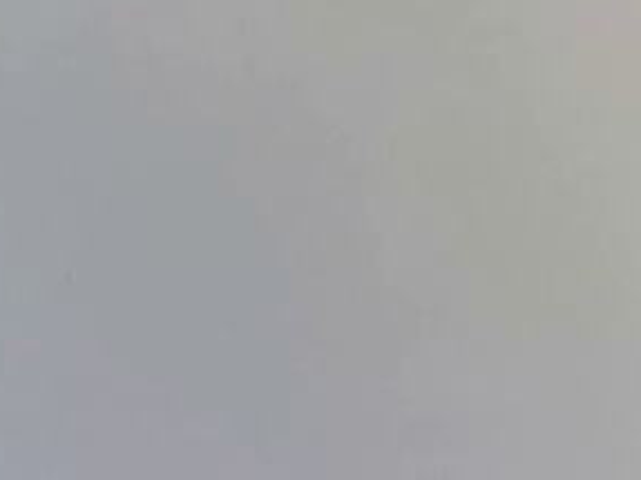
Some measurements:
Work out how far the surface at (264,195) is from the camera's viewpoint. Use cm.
Roughly 58.7 cm
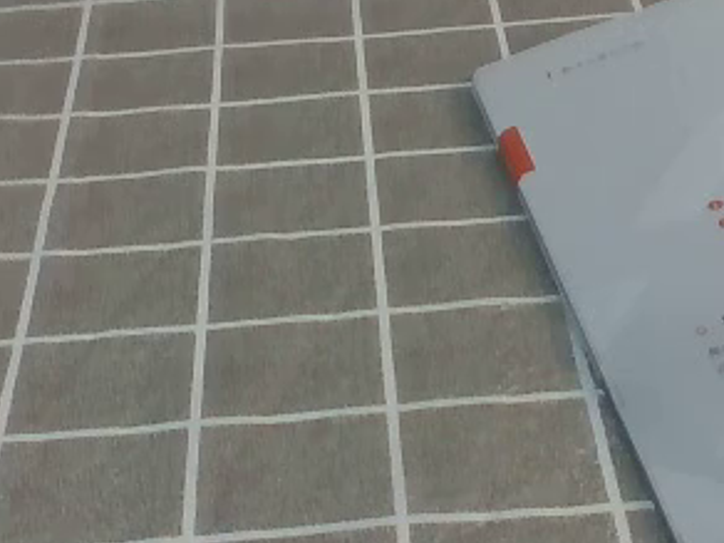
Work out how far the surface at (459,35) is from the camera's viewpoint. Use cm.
Roughly 53.3 cm
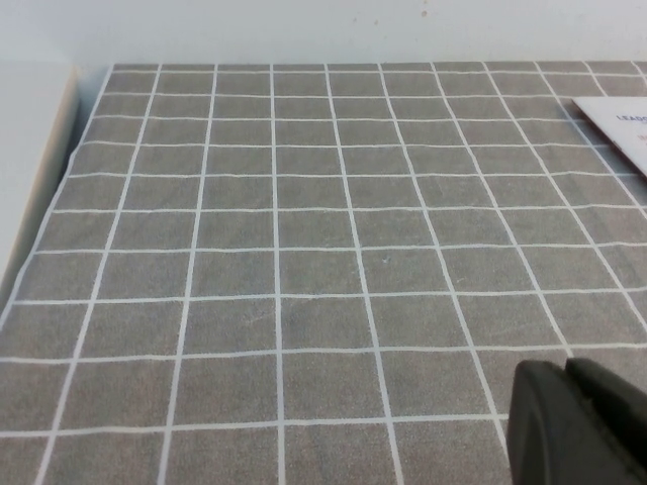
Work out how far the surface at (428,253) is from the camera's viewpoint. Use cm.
Roughly 37.1 cm
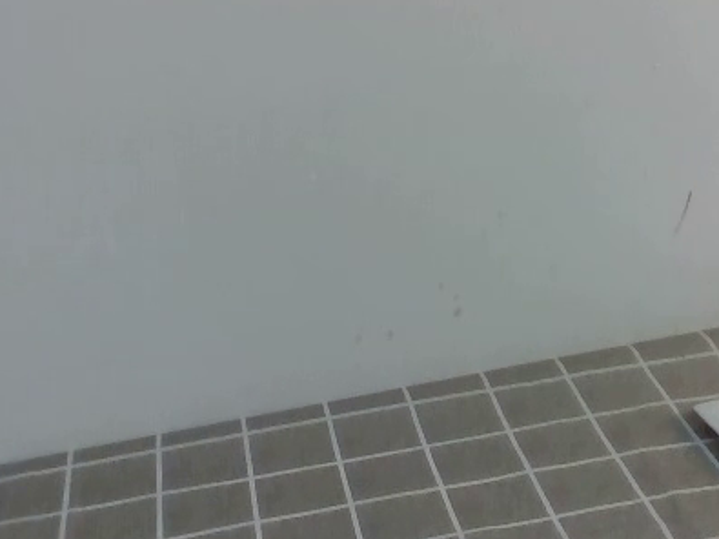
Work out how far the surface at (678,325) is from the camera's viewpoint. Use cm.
Roughly 70.5 cm
